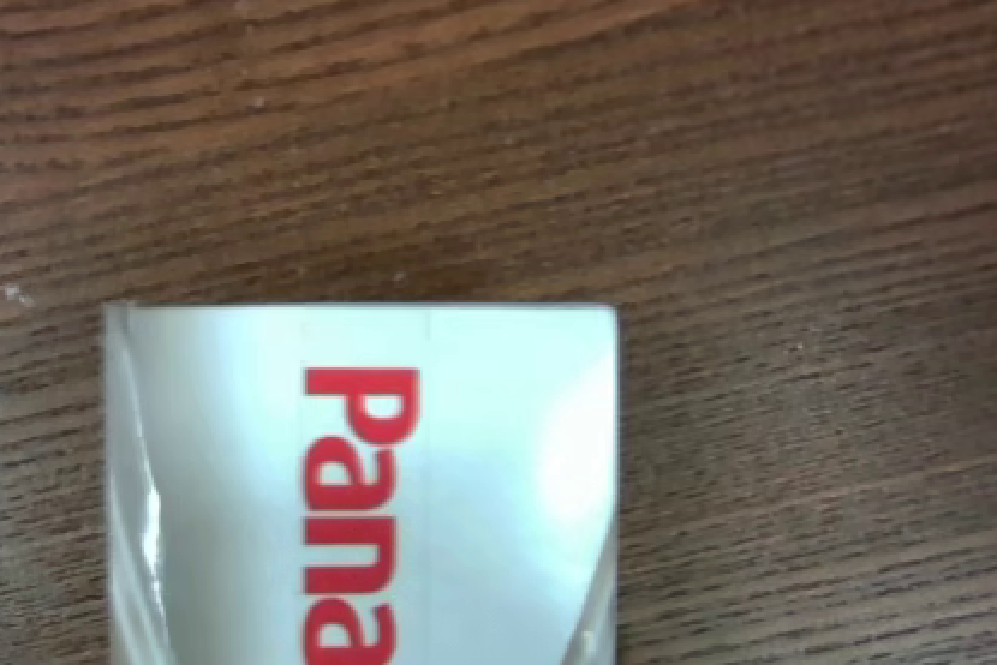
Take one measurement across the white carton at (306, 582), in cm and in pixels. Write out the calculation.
Physical size: about 4.7 cm
Opposite edges: (111, 582), (613, 582)
Size in the image = 613 - 111 = 502 px
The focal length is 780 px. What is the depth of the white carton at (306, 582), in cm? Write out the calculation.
Depth = focal length * physical size / size in the image = 780 * 4.7 / 502 = 7.3 cm
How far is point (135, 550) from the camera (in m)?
0.072
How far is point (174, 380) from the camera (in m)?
0.070
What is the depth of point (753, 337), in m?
0.101
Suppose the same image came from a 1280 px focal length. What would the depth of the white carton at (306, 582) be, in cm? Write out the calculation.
Depth = focal length * physical size / size in the image = 1280 * 4.7 / 502 = 12.0 cm
